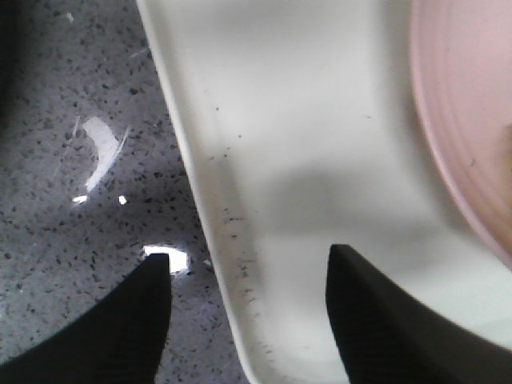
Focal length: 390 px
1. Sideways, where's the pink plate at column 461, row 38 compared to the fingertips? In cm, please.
Maybe 8.1 cm to the right.
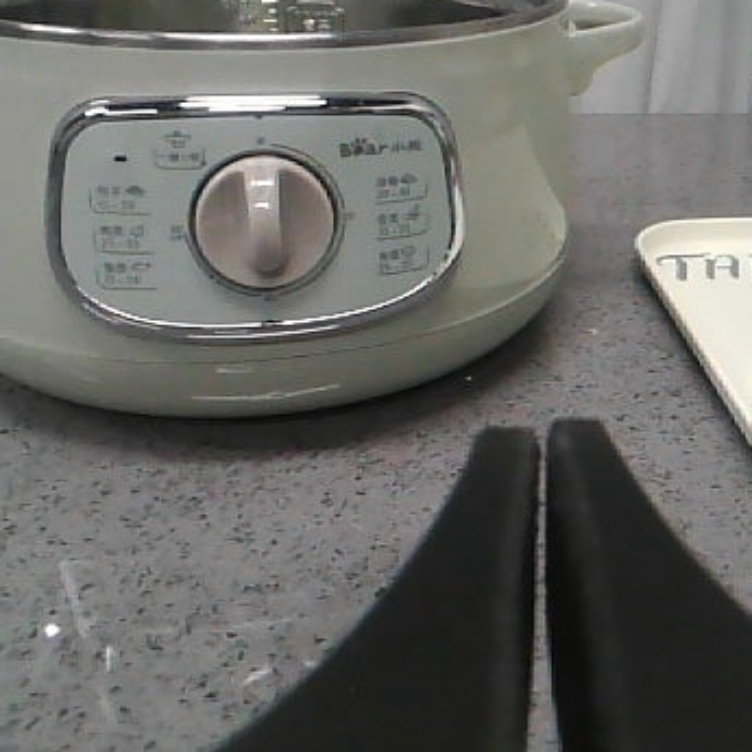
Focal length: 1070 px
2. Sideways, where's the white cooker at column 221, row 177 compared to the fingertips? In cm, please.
Maybe 8.5 cm to the left.
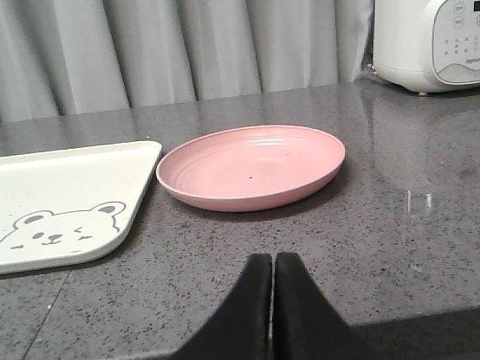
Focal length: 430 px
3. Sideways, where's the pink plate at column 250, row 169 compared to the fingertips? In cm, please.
Maybe 2.3 cm to the left.
